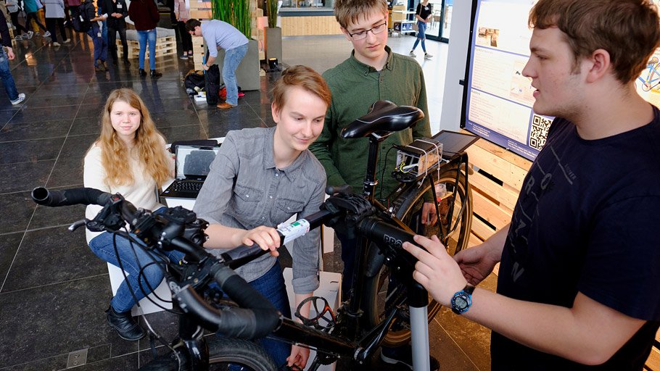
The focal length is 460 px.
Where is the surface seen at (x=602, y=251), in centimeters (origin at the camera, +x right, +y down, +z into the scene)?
(57, 14, 97)

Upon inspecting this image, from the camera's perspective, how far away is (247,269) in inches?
74.5

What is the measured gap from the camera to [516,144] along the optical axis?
2773 mm

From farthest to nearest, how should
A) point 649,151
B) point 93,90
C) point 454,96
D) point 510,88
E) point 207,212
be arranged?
1. point 93,90
2. point 454,96
3. point 510,88
4. point 207,212
5. point 649,151

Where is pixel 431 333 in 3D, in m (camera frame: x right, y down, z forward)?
(0.62, 0.91, 2.83)

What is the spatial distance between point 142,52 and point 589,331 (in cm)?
1007

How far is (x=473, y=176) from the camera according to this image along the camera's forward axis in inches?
129

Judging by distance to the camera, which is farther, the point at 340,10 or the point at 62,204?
the point at 340,10

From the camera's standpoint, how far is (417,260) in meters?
1.30

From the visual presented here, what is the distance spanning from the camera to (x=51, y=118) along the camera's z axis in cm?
675

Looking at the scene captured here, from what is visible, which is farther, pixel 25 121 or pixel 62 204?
pixel 25 121

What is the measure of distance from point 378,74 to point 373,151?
1.99ft

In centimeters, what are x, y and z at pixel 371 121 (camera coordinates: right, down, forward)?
(15, -23, 162)

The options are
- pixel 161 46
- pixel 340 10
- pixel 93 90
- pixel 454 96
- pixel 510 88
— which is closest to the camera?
pixel 340 10

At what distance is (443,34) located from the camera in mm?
14617

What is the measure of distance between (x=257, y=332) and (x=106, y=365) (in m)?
2.14

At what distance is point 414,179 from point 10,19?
16.2 metres

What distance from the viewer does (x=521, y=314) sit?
1.10 metres

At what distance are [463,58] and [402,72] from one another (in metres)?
1.30

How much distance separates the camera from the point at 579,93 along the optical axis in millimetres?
1048

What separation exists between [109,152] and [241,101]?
5.49 metres

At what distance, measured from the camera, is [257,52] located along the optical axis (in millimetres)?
8430
